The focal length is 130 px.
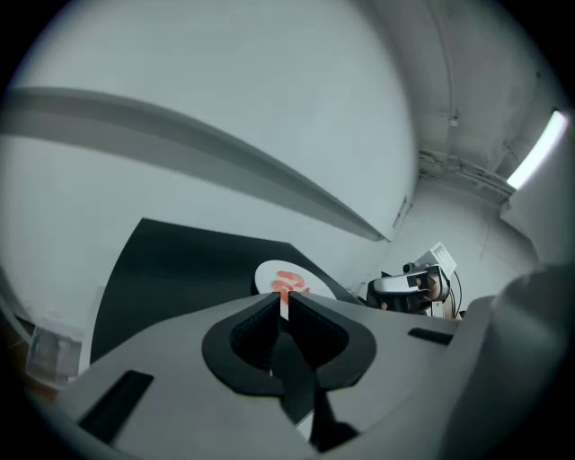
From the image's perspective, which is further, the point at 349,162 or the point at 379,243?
the point at 379,243

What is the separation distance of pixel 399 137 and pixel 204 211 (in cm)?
142.7

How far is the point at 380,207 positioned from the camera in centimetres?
99.7

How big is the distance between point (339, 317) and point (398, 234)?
10.055 ft

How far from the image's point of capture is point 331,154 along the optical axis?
471 mm

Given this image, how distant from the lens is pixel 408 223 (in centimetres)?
212.5

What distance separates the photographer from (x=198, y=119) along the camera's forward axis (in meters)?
0.22

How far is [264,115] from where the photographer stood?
11.48 inches

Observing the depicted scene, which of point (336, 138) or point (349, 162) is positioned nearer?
point (336, 138)

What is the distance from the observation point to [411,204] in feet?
6.84

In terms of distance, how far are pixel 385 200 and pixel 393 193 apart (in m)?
0.20

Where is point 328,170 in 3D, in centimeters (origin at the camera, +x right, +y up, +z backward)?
(16.5, 22.6, -49.7)

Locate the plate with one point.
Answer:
(280,276)

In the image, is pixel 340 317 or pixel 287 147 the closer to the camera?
pixel 340 317

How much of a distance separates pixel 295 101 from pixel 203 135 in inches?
11.70

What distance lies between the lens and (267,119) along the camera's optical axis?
301 mm

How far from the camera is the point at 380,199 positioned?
3.072ft

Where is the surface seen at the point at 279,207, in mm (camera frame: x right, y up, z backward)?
(-29, 89, -606)
